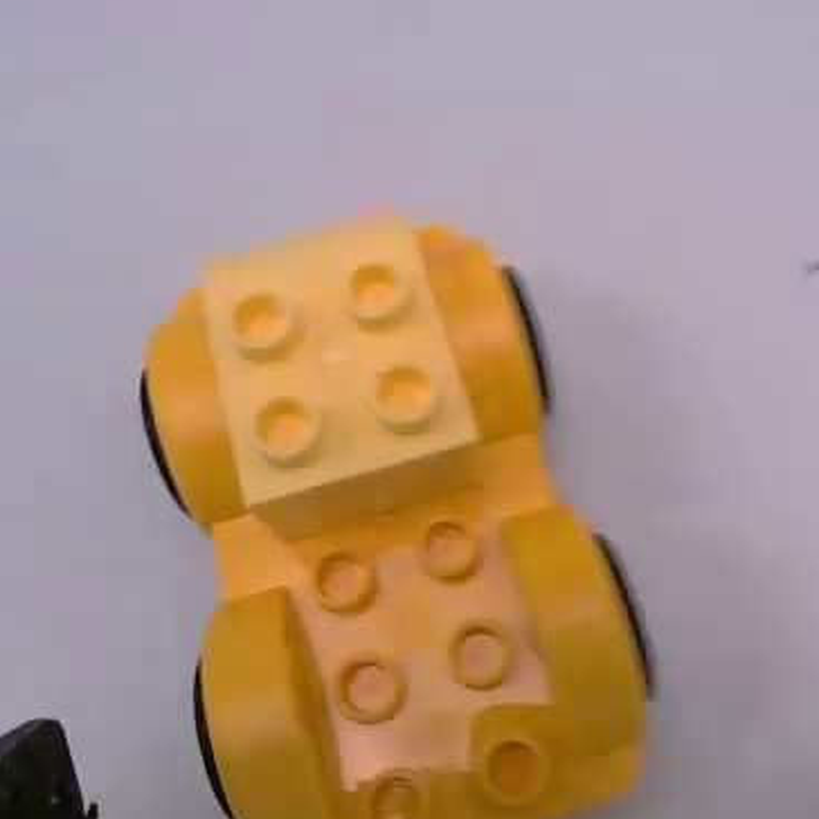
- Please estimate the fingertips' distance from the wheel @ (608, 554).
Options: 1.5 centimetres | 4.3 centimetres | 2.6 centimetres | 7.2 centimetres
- 4.3 centimetres
